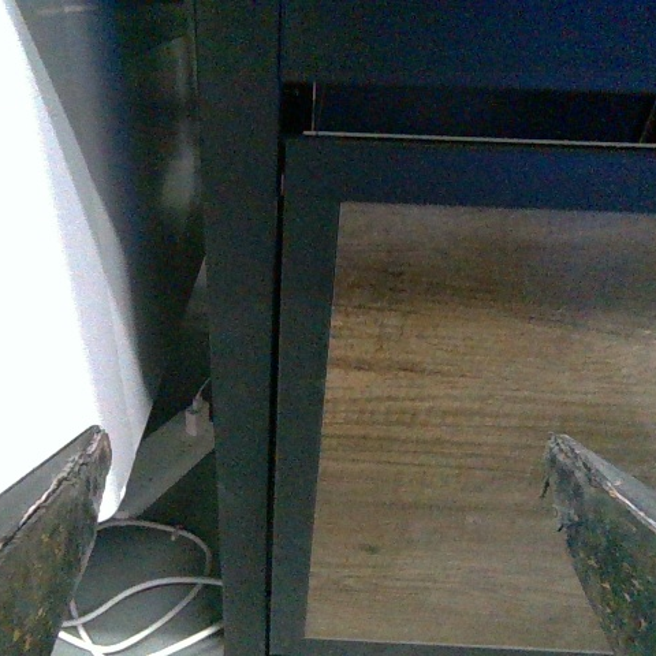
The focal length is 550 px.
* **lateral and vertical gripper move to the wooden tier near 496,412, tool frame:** 5 inches to the right / 5 inches down
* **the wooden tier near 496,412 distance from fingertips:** 10 inches
